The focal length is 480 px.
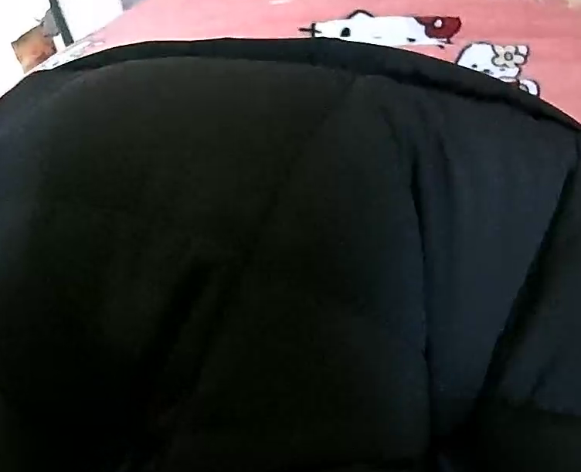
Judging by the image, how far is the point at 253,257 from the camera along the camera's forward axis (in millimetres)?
108

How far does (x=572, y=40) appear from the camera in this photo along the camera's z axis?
457mm

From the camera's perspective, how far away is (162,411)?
10.3 centimetres

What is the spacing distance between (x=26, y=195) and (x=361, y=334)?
0.097m

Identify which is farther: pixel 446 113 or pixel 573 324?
pixel 446 113

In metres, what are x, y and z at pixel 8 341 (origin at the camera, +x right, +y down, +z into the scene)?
(-0.075, 0.025, 0.109)

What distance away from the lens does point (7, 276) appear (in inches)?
4.40

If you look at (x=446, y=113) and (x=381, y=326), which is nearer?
(x=381, y=326)

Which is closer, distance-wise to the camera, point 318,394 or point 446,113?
point 318,394

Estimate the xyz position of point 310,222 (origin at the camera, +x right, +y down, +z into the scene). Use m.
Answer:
(0.004, -0.003, 0.109)

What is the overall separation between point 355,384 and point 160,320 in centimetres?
4.6

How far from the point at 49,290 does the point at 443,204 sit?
0.100m

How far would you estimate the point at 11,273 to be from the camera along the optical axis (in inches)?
4.40

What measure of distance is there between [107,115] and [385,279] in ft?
0.284

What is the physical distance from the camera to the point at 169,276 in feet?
0.353

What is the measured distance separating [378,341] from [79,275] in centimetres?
7.4

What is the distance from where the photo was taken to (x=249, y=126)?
0.123 m

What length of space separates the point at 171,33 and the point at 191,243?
559 mm

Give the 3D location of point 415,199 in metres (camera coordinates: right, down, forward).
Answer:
(0.030, -0.009, 0.113)

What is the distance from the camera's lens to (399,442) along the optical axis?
0.095 m

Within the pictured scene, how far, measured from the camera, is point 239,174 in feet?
0.383
